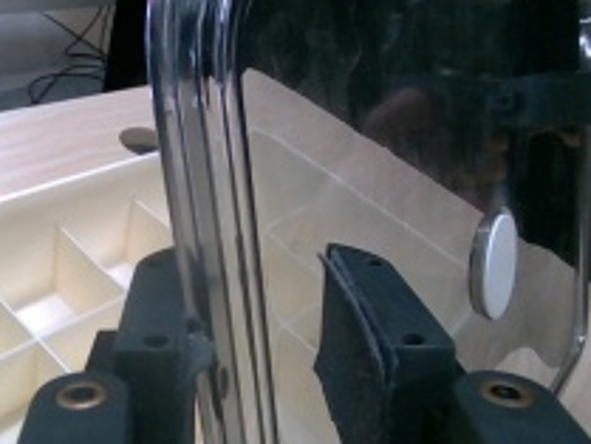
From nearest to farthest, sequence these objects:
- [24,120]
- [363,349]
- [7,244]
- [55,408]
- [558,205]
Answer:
[55,408] → [363,349] → [7,244] → [558,205] → [24,120]

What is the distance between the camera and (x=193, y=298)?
0.088 m

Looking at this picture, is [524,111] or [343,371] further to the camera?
[524,111]

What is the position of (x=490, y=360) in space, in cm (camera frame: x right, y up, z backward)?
(8.2, -5.9, -27.3)

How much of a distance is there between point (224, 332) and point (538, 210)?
0.270m

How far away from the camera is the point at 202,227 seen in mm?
88

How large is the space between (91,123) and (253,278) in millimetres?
476

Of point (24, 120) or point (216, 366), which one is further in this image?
point (24, 120)

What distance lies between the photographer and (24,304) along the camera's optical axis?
0.331 meters

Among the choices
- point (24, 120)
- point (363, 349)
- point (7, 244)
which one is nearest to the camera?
point (363, 349)

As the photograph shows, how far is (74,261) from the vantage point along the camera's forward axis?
0.327m

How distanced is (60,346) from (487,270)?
0.195 meters

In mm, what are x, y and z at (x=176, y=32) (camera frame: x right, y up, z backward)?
(-16, 25, -82)

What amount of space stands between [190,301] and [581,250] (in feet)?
0.993

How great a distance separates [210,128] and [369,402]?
1.69 inches

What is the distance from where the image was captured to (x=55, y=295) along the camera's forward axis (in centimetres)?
34.7

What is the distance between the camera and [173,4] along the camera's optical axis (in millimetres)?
83

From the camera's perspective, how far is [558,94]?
1.025ft

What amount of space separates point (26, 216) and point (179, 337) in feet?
0.854

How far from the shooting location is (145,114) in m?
0.569

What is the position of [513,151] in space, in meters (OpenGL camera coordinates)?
(0.101, 0.033, -0.310)

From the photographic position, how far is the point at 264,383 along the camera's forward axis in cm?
9.3

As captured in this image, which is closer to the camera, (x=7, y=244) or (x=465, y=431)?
(x=465, y=431)
